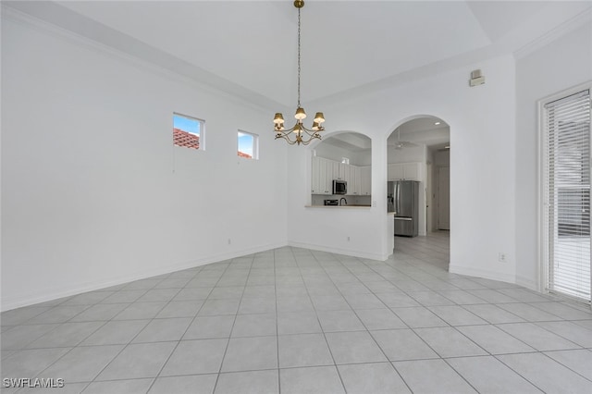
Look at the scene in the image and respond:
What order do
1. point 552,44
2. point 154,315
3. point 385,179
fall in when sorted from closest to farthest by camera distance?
point 154,315 → point 552,44 → point 385,179

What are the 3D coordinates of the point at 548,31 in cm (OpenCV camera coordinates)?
(308, -201, 303)

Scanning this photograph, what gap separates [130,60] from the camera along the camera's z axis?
363 cm

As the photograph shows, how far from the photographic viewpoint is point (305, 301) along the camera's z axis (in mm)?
2891

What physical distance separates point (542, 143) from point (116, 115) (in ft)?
18.8

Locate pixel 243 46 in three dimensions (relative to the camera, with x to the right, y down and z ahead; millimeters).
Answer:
(-846, -2432, 4020)

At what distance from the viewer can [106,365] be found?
179 cm

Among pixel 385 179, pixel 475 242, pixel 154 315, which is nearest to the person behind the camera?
pixel 154 315

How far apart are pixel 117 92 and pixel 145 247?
229 cm

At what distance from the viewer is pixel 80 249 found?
3215 millimetres

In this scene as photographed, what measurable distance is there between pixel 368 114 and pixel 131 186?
14.3 feet

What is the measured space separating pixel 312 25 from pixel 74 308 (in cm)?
493

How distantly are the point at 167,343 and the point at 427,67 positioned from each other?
4.87 m

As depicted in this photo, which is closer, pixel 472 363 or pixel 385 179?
pixel 472 363

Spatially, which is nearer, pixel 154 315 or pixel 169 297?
pixel 154 315

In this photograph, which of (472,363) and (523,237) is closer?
(472,363)

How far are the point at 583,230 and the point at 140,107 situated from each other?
591cm

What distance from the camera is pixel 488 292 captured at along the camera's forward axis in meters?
3.15

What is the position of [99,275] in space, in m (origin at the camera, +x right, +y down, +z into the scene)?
(-2.66, 1.06, 3.36)

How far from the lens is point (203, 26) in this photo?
351cm

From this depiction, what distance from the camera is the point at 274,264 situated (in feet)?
15.0

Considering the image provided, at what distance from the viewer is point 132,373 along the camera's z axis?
5.64 ft

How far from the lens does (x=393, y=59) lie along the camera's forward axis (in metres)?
3.95
